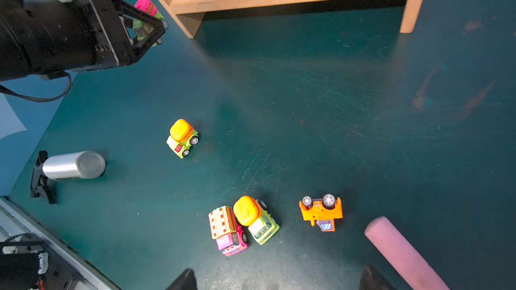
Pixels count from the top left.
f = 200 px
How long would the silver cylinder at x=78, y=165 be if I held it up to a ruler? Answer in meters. Roughly 0.112 m
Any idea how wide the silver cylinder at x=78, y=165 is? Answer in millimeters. Roughly 41 mm
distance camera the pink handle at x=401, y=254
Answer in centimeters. Roughly 17.4 cm
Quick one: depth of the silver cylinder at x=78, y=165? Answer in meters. Roughly 0.345 m
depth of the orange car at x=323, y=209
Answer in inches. Roughly 8.0 in
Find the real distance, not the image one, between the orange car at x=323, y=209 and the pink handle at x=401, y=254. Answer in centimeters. Roughly 7.4 cm
